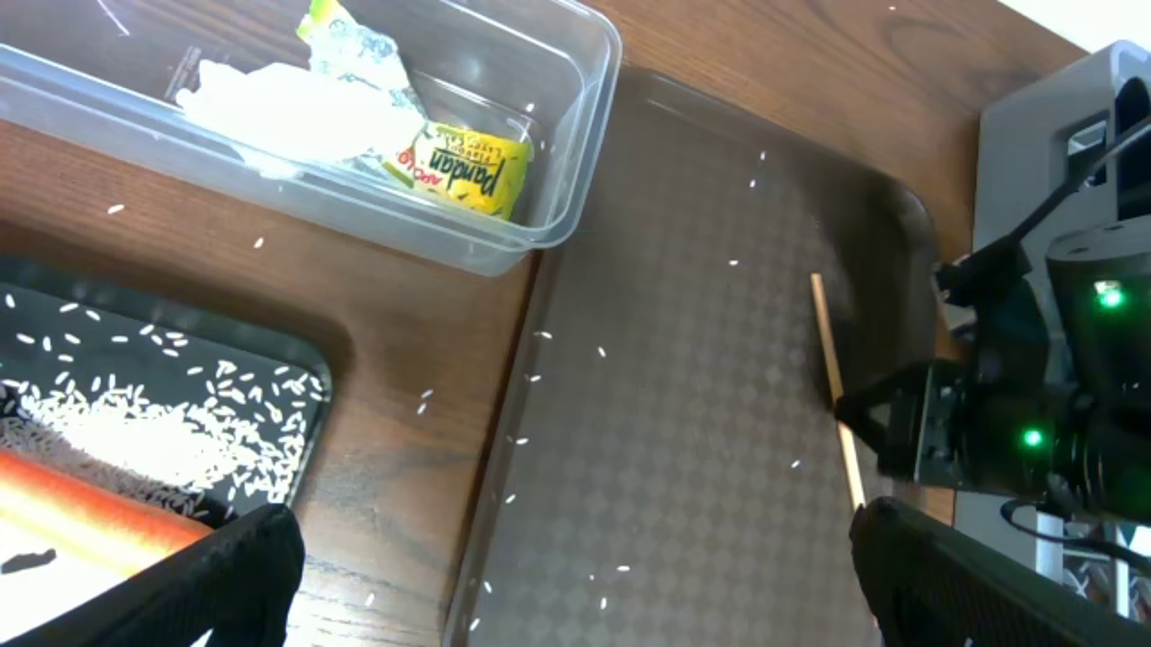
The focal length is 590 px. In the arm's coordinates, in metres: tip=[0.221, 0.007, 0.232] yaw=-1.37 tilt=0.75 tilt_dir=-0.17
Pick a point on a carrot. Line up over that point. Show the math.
Carrot: pixel (114, 531)
Spot straight below the gripper: (433, 479)
Offset right in the picture ≈ -0.135 m
Offset up in the picture ≈ -0.022 m
Picture right, in the arm's axes = (cos(yaw), sin(yaw)) = (cos(-1.37), sin(-1.37)) = (0.199, -0.980)
Picture up, in the arm's axes = (-sin(yaw), cos(yaw)) = (0.980, 0.199)
Move = offset right × picture right + offset up × picture up = -0.135 × (0.199, -0.980) + (-0.022) × (0.980, 0.199) = (-0.048, 0.128) m
New position = tip + move = (0.221, 0.007) + (-0.048, 0.128) = (0.173, 0.135) m
Distance to move = √((-0.048)² + 0.128²) = 0.137 m
Already lined up (within 0.02 m)? 0.137 ≥ 0.02, so no
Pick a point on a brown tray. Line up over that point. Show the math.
Brown tray: pixel (650, 482)
Spot straight below the gripper: (433, 479)
Offset right in the picture ≈ 0.127 m
Offset up in the picture ≈ -0.001 m
Picture right, in the arm's axes = (cos(yaw), sin(yaw)) = (cos(-1.37), sin(-1.37)) = (0.199, -0.980)
Picture up, in the arm's axes = (-sin(yaw), cos(yaw)) = (0.980, 0.199)
Move = offset right × picture right + offset up × picture up = 0.127 × (0.199, -0.980) + (-0.001) × (0.980, 0.199) = (0.024, -0.125) m
New position = tip + move = (0.221, 0.007) + (0.024, -0.125) = (0.245, -0.118) m
Distance to move = √(0.024² + (-0.125)²) = 0.127 m
Already lined up (within 0.02 m)? 0.127 ≥ 0.02, so no
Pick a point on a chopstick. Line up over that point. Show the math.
Chopstick: pixel (817, 279)
Spot straight below the gripper: (433, 479)
Offset right in the picture ≈ 0.260 m
Offset up in the picture ≈ 0.141 m
Picture right, in the arm's axes = (cos(yaw), sin(yaw)) = (cos(-1.37), sin(-1.37)) = (0.199, -0.980)
Picture up, in the arm's axes = (-sin(yaw), cos(yaw)) = (0.980, 0.199)
Move = offset right × picture right + offset up × picture up = 0.260 × (0.199, -0.980) + 0.141 × (0.980, 0.199) = (0.190, -0.227) m
New position = tip + move = (0.221, 0.007) + (0.190, -0.227) = (0.411, -0.220) m
Distance to move = √(0.190² + (-0.227)²) = 0.296 m
Already lined up (within 0.02 m)? 0.296 ≥ 0.02, so no
